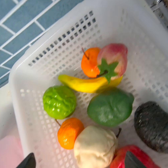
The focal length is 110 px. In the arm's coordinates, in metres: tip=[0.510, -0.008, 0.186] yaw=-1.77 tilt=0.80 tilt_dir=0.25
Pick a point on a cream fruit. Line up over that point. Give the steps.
Cream fruit: at (95, 148)
Going straight down, the gripper lands at: (102, 139)
Offset right in the picture ≈ -0.010 m
Offset up in the picture ≈ -0.012 m
Picture right, in the arm's axes = (cos(yaw), sin(yaw)) = (cos(-1.77), sin(-1.77)) = (-0.198, -0.980)
Picture up, in the arm's axes = (-sin(yaw), cos(yaw)) = (0.980, -0.198)
Move = offset right × picture right + offset up × picture up = -0.010 × (-0.198, -0.980) + (-0.012) × (0.980, -0.198) = (-0.010, 0.012) m
Target = tip + move = (0.510, -0.008) + (-0.010, 0.012) = (0.500, 0.004) m
Length of the move = √((-0.010)² + 0.012²) = 0.016 m
Lined up before moving (within 0.02 m)? 0.016 < 0.02, so yes
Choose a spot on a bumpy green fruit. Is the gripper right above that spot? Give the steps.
Bumpy green fruit: at (59, 102)
Going straight down, the gripper lands at: (102, 139)
Offset right in the picture ≈ -0.081 m
Offset up in the picture ≈ 0.063 m
Picture right, in the arm's axes = (cos(yaw), sin(yaw)) = (cos(-1.77), sin(-1.77)) = (-0.198, -0.980)
Picture up, in the arm's axes = (-sin(yaw), cos(yaw)) = (0.980, -0.198)
Move = offset right × picture right + offset up × picture up = -0.081 × (-0.198, -0.980) + 0.063 × (0.980, -0.198) = (0.078, 0.067) m
Target = tip + move = (0.510, -0.008) + (0.078, 0.067) = (0.588, 0.059) m
Length of the move = √(0.078² + 0.067²) = 0.103 m
Lined up (within 0.02 m)? 0.103 ≥ 0.02, so no
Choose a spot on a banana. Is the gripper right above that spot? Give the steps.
Banana: at (85, 83)
Going straight down, the gripper lands at: (102, 139)
Offset right in the picture ≈ -0.036 m
Offset up in the picture ≈ 0.102 m
Picture right, in the arm's axes = (cos(yaw), sin(yaw)) = (cos(-1.77), sin(-1.77)) = (-0.198, -0.980)
Picture up, in the arm's axes = (-sin(yaw), cos(yaw)) = (0.980, -0.198)
Move = offset right × picture right + offset up × picture up = -0.036 × (-0.198, -0.980) + 0.102 × (0.980, -0.198) = (0.107, 0.015) m
Target = tip + move = (0.510, -0.008) + (0.107, 0.015) = (0.617, 0.007) m
Length of the move = √(0.107² + 0.015²) = 0.108 m
Lined up (within 0.02 m)? 0.108 ≥ 0.02, so no
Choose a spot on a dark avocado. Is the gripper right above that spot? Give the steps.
Dark avocado: at (158, 127)
Going straight down, the gripper lands at: (102, 139)
Offset right in the picture ≈ 0.082 m
Offset up in the picture ≈ 0.019 m
Picture right, in the arm's axes = (cos(yaw), sin(yaw)) = (cos(-1.77), sin(-1.77)) = (-0.198, -0.980)
Picture up, in the arm's axes = (-sin(yaw), cos(yaw)) = (0.980, -0.198)
Move = offset right × picture right + offset up × picture up = 0.082 × (-0.198, -0.980) + 0.019 × (0.980, -0.198) = (0.002, -0.084) m
Target = tip + move = (0.510, -0.008) + (0.002, -0.084) = (0.512, -0.092) m
Length of the move = √(0.002² + (-0.084)²) = 0.084 m
Lined up (within 0.02 m)? 0.084 ≥ 0.02, so no
